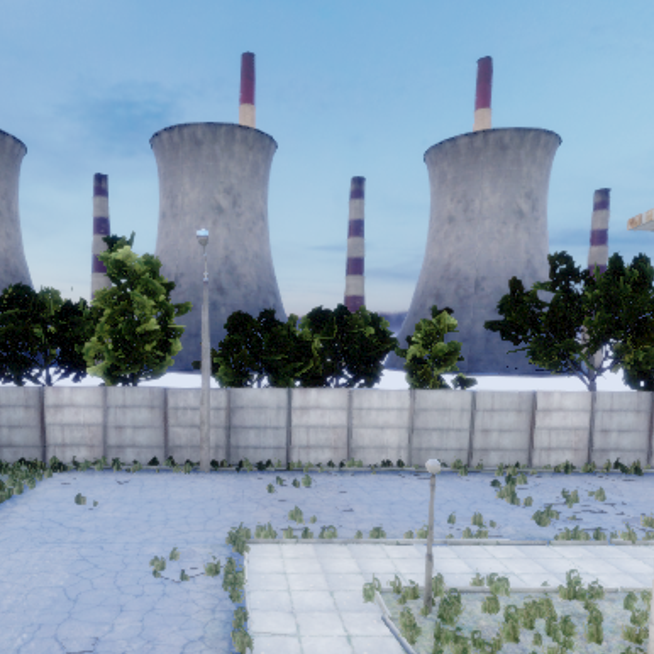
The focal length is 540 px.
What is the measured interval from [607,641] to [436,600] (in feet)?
11.0

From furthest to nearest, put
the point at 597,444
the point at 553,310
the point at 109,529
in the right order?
the point at 553,310
the point at 597,444
the point at 109,529

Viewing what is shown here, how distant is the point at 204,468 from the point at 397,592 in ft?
41.8

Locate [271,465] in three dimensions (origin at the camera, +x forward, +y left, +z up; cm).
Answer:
(2468, 265, -655)

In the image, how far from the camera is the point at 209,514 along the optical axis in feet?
58.2

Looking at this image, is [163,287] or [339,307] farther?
[339,307]

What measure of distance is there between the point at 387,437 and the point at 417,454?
66.7 inches

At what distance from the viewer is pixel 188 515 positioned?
57.2ft

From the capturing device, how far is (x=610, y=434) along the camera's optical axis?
28.1m

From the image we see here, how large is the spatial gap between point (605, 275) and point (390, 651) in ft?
90.1

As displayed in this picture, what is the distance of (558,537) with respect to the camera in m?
17.2

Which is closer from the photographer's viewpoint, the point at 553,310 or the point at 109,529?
the point at 109,529

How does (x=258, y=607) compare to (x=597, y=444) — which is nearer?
(x=258, y=607)

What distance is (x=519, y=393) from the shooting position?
2716 centimetres

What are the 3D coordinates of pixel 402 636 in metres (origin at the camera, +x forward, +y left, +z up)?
(10.61, -1.48, -6.25)

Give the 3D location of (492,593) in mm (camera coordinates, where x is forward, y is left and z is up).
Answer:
(12540, -3713, -6183)

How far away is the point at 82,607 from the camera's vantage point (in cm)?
1085

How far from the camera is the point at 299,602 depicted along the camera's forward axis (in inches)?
471

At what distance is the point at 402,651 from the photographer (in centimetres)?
1031

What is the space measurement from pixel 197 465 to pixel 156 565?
11168 millimetres

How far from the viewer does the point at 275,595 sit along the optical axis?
12.2 meters

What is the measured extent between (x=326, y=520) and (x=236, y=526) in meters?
3.06

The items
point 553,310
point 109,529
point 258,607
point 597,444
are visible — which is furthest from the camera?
point 553,310
